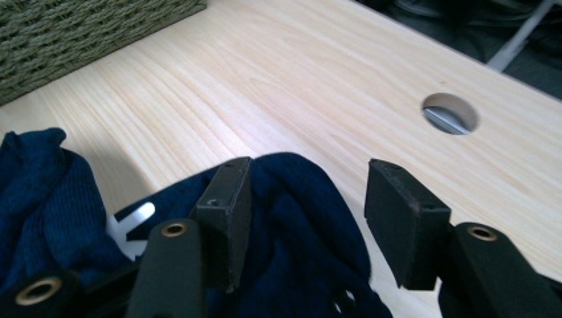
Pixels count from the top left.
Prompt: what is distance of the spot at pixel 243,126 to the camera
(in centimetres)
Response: ~25.3 cm

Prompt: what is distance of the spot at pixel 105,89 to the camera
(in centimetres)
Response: ~27.9 cm

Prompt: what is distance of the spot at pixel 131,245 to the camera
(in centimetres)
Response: ~18.8 cm

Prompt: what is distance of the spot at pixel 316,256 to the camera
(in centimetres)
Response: ~17.8 cm

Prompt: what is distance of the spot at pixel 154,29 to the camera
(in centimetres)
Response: ~32.2 cm

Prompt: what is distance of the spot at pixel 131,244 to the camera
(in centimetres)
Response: ~18.9 cm

